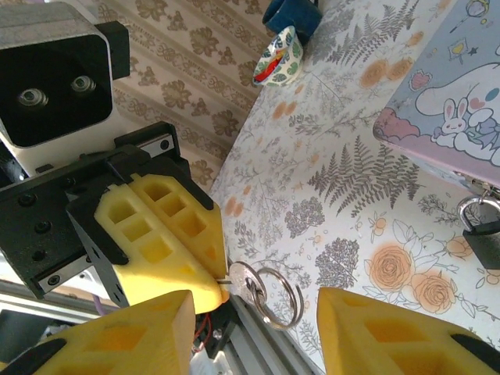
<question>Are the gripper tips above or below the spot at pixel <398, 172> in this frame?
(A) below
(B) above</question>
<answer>A</answer>
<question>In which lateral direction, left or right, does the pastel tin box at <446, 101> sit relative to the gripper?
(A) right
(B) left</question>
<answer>A</answer>
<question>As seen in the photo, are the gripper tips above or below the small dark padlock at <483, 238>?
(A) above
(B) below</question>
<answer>B</answer>
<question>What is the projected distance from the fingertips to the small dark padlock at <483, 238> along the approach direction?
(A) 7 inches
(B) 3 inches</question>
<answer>B</answer>
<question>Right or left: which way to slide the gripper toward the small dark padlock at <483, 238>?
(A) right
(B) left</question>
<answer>A</answer>
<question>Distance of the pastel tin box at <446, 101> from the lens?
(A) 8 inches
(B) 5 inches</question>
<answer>A</answer>
